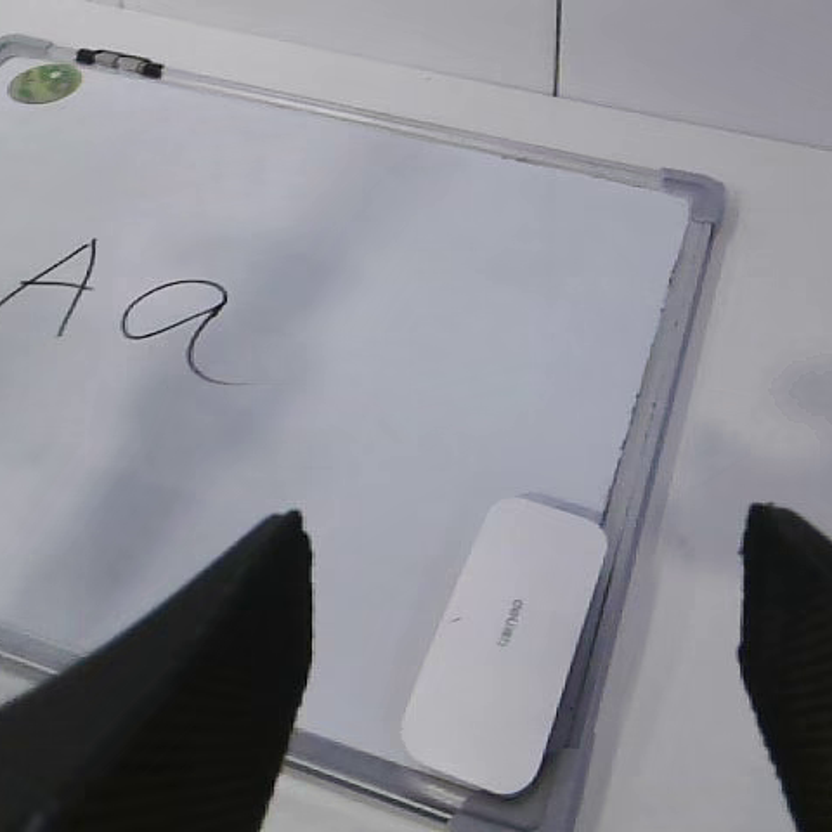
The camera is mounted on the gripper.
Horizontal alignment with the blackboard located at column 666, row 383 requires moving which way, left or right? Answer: To bring the tool in line with the blackboard located at column 666, row 383, nudge it right.
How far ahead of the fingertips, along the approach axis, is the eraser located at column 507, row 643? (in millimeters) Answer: The along-axis distance from the fingertips to the eraser located at column 507, row 643 works out to 199 mm.
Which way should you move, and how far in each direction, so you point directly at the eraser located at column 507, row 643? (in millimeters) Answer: The lateral and vertical move bringing the gripper in line with the eraser located at column 507, row 643 is 5 mm to the left and 190 mm down.
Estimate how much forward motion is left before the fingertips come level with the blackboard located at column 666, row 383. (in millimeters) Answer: The blackboard located at column 666, row 383 lies ahead of the gripper tips, along the gripper axis, by 361 mm.
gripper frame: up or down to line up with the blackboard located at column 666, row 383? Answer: In gripper coordinates, pointing straight at the blackboard located at column 666, row 383 requires the gripper to move down.
